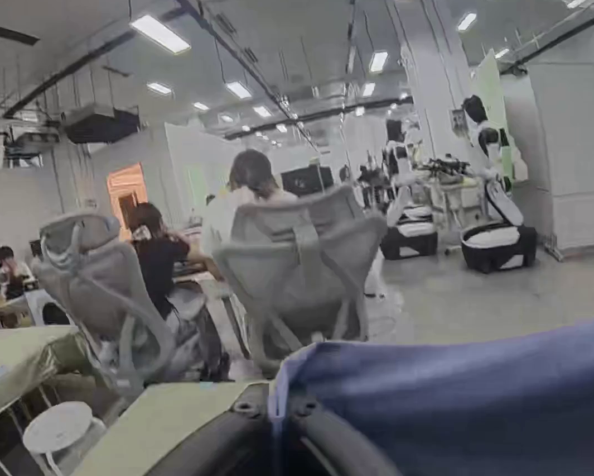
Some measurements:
**Question:** What distance is the spot at (x=515, y=171) from the camera at (cm)? Just the number.
**Answer:** 281

**Question:** How far into the scene is the spot at (x=264, y=313), counting from the camera (cm)? Just the number.
**Answer:** 101

**Question:** What's the depth to the spot at (x=171, y=366) (cm)? Just the number.
**Answer:** 122

**Question:** Now determine: the spot at (x=294, y=206) or the spot at (x=422, y=275), which is farther from the camera?
**Answer:** spot at (x=422, y=275)

**Question:** distance from camera to the spot at (x=174, y=99) (cm)? Just the number.
**Answer:** 698

**Question:** Estimate the camera's range to the spot at (x=387, y=252). (in cm) Just the number.
**Answer:** 351

